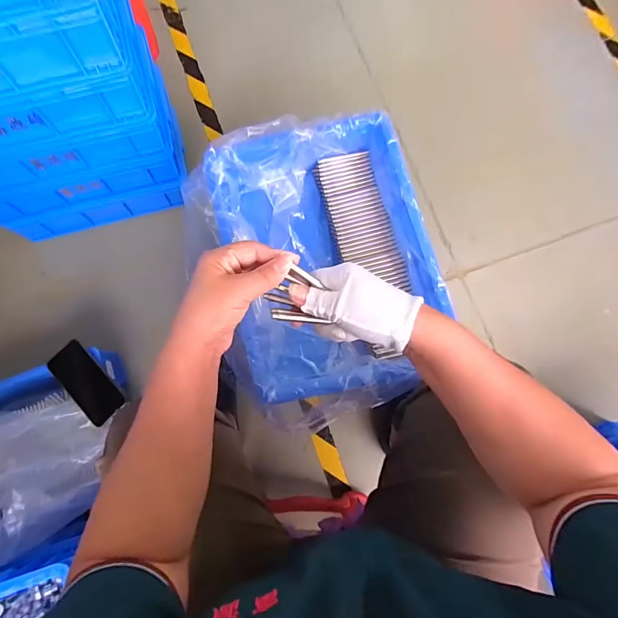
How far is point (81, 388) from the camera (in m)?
0.735
